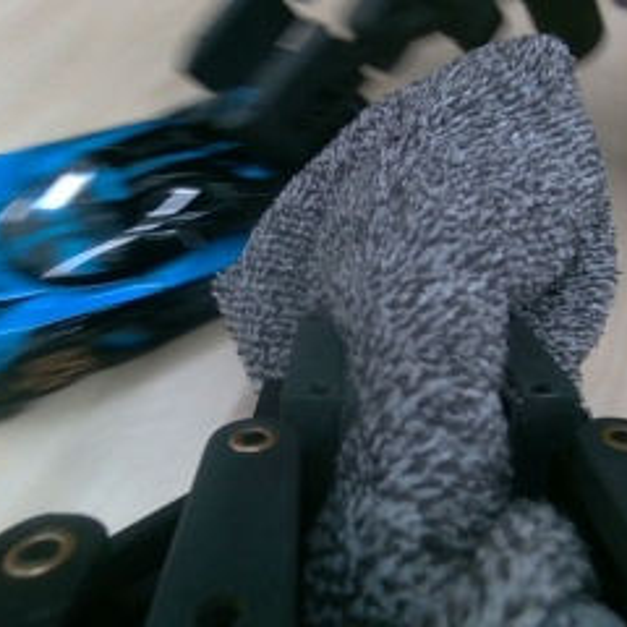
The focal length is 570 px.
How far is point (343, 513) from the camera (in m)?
0.067
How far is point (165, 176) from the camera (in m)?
0.153
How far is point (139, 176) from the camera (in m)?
0.152
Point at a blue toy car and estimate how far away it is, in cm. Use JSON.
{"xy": [61, 241], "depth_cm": 14.7}
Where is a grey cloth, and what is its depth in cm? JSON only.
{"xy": [434, 231], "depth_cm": 8.0}
